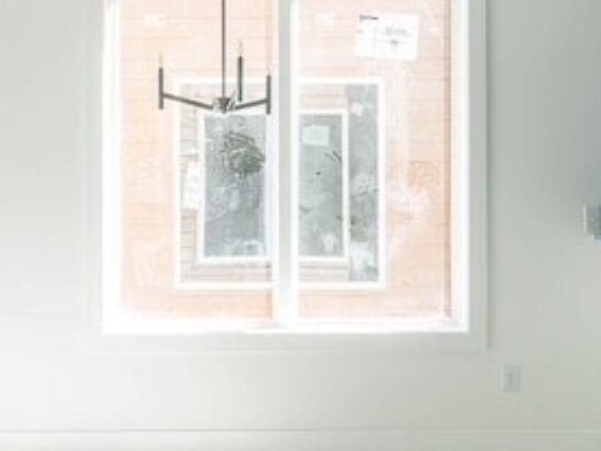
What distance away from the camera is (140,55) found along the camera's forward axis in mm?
4501

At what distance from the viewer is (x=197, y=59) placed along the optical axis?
4.52 meters

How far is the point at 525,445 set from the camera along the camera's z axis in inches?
179

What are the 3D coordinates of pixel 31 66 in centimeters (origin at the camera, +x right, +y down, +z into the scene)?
(-131, -77, 432)

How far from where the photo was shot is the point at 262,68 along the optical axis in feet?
15.0

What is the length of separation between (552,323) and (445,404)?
2.13 feet

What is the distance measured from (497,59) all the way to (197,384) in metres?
2.15

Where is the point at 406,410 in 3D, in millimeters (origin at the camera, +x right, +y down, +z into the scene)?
(504, 894, 4505)

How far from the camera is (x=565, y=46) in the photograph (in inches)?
179

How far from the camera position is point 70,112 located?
4.33 m

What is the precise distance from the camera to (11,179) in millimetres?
4324

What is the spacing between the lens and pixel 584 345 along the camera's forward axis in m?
4.58

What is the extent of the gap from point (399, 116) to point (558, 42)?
84cm

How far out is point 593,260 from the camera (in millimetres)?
4575

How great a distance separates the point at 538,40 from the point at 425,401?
184cm

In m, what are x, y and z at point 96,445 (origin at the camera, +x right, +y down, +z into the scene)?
(-0.99, 1.06, 4.38)

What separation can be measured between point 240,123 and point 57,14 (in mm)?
1041

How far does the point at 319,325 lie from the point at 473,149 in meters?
1.15
